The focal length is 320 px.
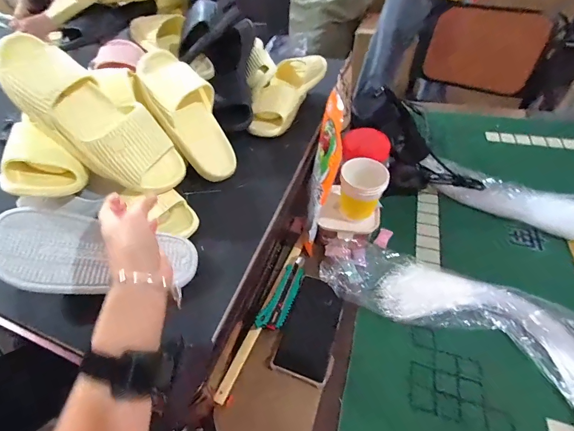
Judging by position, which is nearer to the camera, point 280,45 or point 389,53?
point 280,45

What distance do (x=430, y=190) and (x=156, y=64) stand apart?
1.974ft

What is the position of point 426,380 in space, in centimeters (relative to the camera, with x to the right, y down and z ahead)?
(18.3, 22.2, 45.9)

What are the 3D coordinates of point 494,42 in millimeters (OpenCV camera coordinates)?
(746, -631, 1283)

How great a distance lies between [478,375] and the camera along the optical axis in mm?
465

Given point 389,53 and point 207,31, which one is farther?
point 389,53

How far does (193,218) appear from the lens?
512 millimetres

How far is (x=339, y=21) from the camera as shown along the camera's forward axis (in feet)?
6.34

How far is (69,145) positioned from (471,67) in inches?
58.86

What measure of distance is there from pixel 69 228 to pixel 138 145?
14.9 cm

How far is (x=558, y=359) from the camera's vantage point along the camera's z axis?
1.548 ft

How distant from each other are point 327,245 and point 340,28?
1790 millimetres

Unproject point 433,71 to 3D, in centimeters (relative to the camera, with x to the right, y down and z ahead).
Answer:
(61.0, -61.0, 145.8)

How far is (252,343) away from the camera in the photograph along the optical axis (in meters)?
0.49

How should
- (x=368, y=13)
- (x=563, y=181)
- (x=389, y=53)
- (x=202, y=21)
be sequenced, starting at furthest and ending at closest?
(x=368, y=13) > (x=389, y=53) > (x=563, y=181) > (x=202, y=21)

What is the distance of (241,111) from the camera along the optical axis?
2.155 feet

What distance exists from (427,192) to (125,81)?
2.053 ft

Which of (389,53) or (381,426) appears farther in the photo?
(389,53)

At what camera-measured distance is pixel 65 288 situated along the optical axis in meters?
0.38

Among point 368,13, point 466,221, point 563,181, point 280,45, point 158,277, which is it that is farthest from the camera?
point 368,13

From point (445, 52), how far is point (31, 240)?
1.56 metres

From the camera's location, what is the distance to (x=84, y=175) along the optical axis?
1.509ft

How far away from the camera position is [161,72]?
55.0 cm
